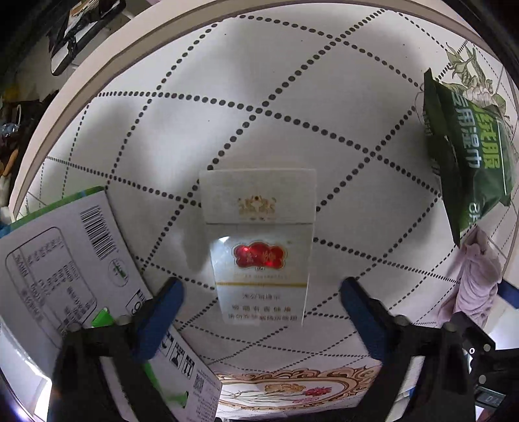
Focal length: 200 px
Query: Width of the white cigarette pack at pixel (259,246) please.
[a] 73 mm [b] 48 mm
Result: b
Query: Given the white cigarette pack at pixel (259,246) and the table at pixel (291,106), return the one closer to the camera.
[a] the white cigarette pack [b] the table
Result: b
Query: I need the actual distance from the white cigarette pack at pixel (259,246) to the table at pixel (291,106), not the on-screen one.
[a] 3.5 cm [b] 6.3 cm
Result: b
